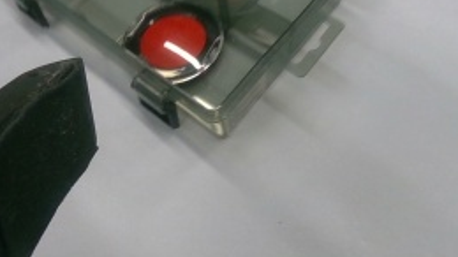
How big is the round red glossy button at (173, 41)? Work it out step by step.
True span ≈ 4.0 cm
Edge pixels: (140, 41), (205, 41)
Span in the image = 205 − 140 = 65 px
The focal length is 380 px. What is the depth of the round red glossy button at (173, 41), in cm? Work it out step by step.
Distance from the camera = focal length × true span / span in the image = 380 × 4.0 / 65 = 23.4 cm
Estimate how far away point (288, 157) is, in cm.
20.5
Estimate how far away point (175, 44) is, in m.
0.234
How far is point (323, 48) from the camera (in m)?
0.240
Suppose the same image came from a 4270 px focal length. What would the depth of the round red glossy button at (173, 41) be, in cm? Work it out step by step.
Distance from the camera = focal length × true span / span in the image = 4270 × 4.0 / 65 = 262.8 cm
